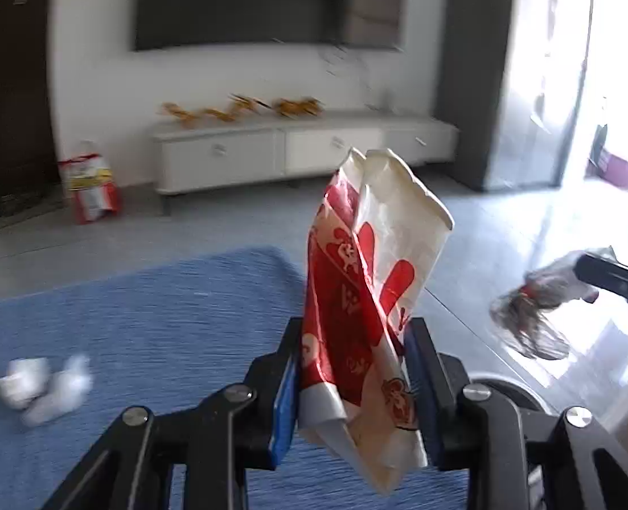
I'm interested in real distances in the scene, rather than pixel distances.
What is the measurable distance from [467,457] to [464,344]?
1.03 m

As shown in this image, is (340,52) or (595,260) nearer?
(595,260)

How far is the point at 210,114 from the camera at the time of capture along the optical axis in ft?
5.49

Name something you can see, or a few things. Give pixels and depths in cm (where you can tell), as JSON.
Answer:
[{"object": "blue rug", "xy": [135, 319], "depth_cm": 39.9}, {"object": "tall dark cabinet", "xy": [511, 68], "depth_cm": 156.7}, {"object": "crumpled red-and-white paper bag", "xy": [374, 284]}]

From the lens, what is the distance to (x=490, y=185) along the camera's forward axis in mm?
1976

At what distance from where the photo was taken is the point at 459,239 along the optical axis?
5.034 feet

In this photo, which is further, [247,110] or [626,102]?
[626,102]

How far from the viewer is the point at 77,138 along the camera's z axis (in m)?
1.50

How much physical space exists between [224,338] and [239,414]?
0.33m

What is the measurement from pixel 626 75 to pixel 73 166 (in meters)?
4.52

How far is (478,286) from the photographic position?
1.23m

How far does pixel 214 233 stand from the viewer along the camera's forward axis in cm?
153.0

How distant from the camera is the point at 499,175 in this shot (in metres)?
1.96

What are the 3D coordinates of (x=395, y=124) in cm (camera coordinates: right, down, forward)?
(45.9, -75.1, 187.9)

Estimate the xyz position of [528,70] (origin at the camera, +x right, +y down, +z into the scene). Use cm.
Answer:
(128.1, -112.7, 161.1)

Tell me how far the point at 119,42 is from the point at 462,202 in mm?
2116

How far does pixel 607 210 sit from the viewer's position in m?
1.99

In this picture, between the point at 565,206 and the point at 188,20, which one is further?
the point at 565,206
